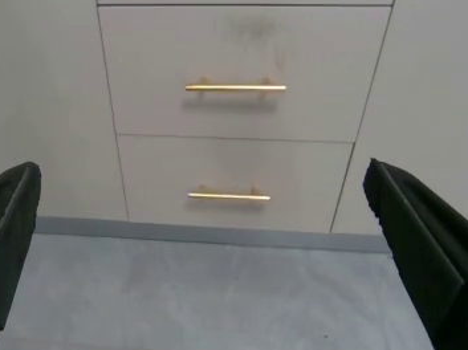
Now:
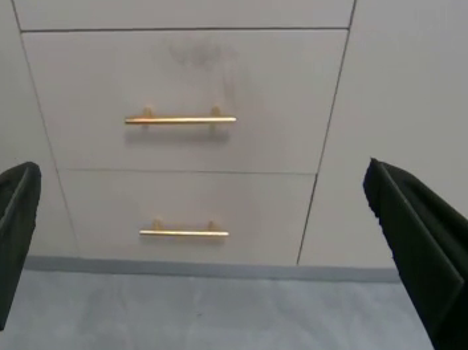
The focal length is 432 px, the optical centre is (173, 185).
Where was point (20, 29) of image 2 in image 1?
[97, 3]
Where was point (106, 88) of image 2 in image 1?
[169, 58]
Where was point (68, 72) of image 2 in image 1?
[137, 42]
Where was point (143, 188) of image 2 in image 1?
[194, 154]
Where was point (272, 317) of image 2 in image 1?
[304, 282]
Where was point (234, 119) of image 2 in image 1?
[283, 88]
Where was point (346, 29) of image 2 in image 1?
[390, 6]
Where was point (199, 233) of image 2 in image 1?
[243, 197]
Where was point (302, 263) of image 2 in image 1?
[335, 230]
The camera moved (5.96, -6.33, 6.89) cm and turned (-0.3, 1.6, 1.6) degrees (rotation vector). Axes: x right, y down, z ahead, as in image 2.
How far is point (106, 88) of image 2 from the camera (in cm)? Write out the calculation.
In image 1: (169, 58)
Lens distortion: small
Without the rotation = (169, 58) rotated by (0.3, -1.6, -1.6) degrees = (153, 56)
Disparity in x = 153 - 106 = 47 px
Pixels from centre = 153 - 173 = -20 px
Depth = (focal length × move right - pixels from centre × move ahead) / disparity = (432 × 5.96 - (-20) × 6.89) / 47 = (2574.72 - (-137.8)) / 47 = 2712.52 / 47 = 57.7 cm
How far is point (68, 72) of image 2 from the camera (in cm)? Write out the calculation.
In image 1: (137, 42)
Lens distortion: small
Without the rotation = (137, 42) rotated by (0.3, -1.6, -1.6) degrees = (121, 40)
Disparity in x = 121 - 68 = 53 px
Pixels from centre = 121 - 173 = -52 px
Depth = (focal length × move right - pixels from centre × move ahead) / disparity = (432 × 5.96 - (-52) × 6.89) / 53 = (2574.72 - (-358.28)) / 53 = 2933 / 53 = 55.3 cm
